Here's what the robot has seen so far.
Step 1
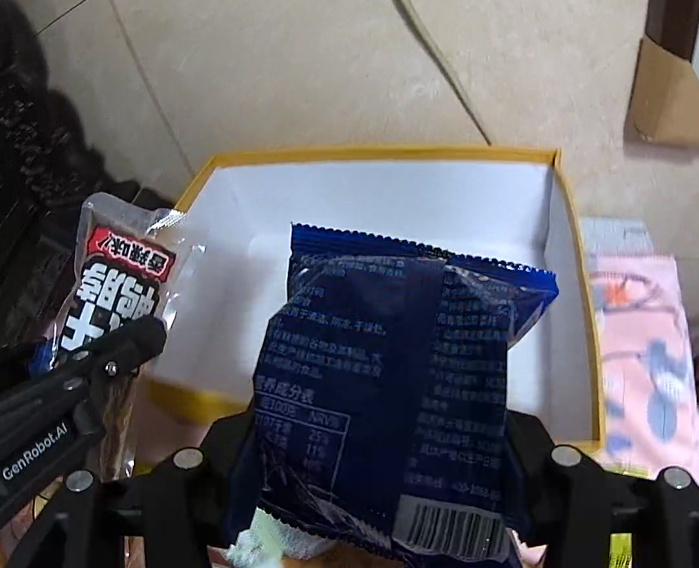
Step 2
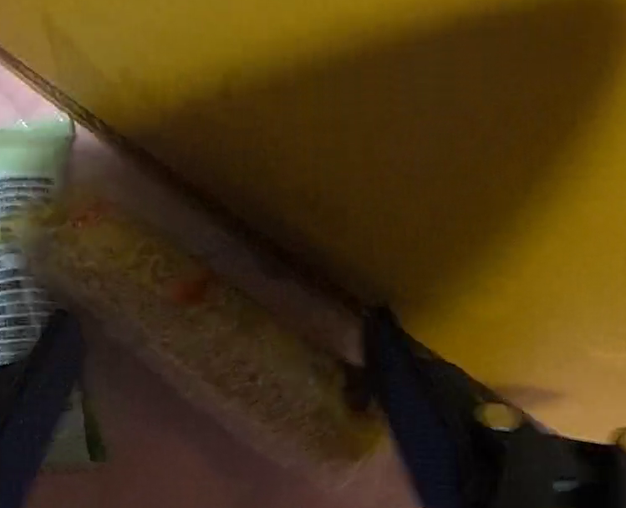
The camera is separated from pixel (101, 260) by 113 millimeters.
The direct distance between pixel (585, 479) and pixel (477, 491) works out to 20 millimeters.
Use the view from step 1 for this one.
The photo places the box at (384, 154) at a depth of 307 millimeters.
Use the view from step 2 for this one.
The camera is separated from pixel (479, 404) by 87 millimeters.
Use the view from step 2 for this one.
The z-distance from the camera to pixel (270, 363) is 109 millimeters.
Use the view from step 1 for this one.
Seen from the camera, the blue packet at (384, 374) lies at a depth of 94 millimeters.
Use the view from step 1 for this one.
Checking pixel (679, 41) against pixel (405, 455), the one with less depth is pixel (405, 455).
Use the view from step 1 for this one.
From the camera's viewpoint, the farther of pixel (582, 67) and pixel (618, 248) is pixel (618, 248).
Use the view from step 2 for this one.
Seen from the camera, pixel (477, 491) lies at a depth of 71 millimeters.
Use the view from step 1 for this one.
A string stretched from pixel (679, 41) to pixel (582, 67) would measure 91 millimeters.
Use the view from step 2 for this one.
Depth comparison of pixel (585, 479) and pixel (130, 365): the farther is pixel (130, 365).
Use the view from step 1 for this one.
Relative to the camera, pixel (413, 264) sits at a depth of 109 millimeters.
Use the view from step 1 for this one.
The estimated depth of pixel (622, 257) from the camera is 325 millimeters.
